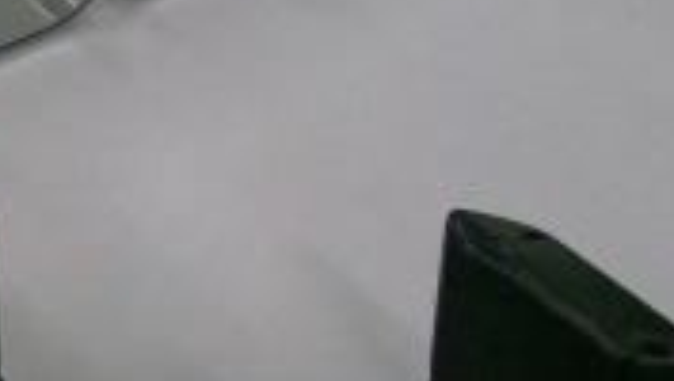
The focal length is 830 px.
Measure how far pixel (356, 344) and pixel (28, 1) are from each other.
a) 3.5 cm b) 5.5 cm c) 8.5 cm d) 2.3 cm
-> c
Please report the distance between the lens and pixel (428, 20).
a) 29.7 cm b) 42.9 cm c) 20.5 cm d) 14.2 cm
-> c
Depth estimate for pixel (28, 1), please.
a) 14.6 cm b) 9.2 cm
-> a
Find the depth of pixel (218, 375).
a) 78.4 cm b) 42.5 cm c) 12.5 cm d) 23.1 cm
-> c
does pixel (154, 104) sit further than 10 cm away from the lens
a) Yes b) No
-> a
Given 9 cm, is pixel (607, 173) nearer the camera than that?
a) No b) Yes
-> a
